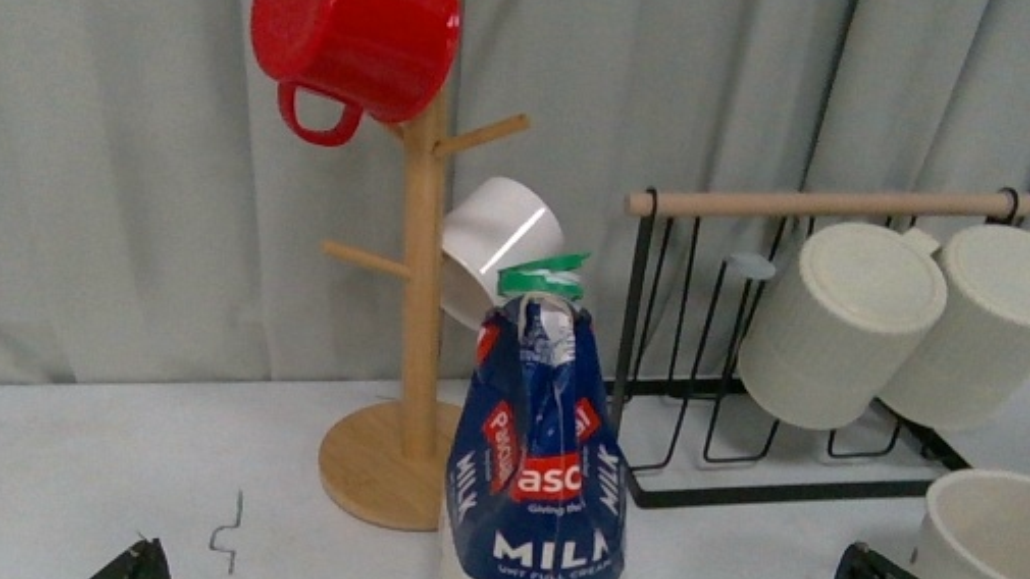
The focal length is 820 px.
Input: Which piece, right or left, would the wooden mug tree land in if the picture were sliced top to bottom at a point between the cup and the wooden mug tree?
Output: left
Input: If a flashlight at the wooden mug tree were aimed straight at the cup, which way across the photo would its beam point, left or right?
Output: right
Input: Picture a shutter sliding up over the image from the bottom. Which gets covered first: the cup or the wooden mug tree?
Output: the wooden mug tree
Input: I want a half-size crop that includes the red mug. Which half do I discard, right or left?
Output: right
